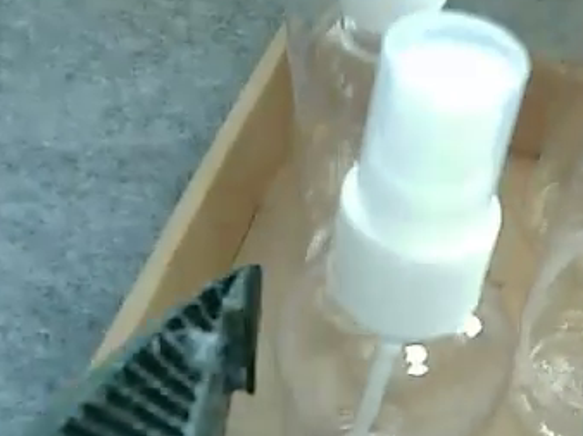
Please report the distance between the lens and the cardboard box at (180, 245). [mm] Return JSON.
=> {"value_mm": 199}
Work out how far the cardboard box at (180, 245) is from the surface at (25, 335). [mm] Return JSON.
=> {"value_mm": 64}
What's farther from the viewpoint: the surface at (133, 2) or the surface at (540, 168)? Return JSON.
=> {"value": "surface at (133, 2)"}
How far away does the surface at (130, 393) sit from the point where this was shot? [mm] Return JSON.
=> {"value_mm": 93}
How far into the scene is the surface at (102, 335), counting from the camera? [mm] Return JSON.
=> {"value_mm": 232}
